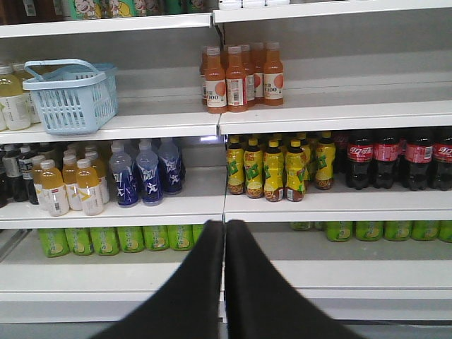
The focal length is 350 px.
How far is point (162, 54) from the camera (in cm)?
127.5
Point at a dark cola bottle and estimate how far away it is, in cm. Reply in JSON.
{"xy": [360, 147], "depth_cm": 112.7}
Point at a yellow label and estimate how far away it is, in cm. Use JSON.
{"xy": [325, 152], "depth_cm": 114.6}
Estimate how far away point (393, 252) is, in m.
1.250
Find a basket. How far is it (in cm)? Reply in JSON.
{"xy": [74, 98], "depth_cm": 93.9}
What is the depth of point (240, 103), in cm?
108.6
